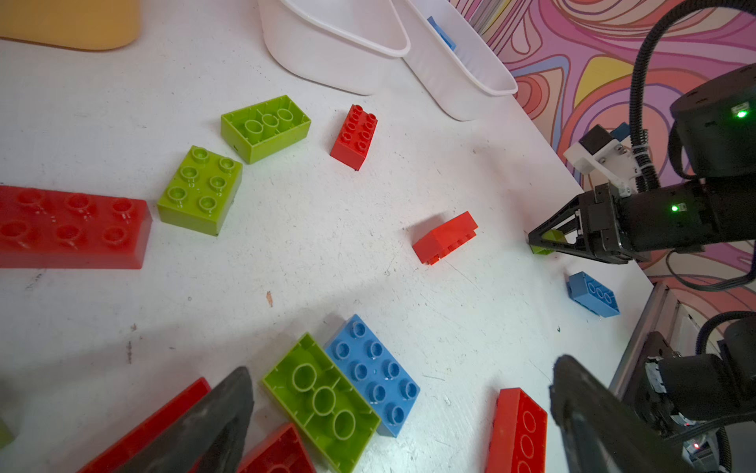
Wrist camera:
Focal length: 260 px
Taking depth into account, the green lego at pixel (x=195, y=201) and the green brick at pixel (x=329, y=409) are 5 inches apart.
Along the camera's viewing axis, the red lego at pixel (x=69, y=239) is 5 inches out.
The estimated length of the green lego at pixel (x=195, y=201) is 2 inches.
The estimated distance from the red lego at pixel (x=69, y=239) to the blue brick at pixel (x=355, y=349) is 6 inches.
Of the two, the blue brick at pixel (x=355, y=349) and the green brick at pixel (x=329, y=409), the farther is the blue brick.
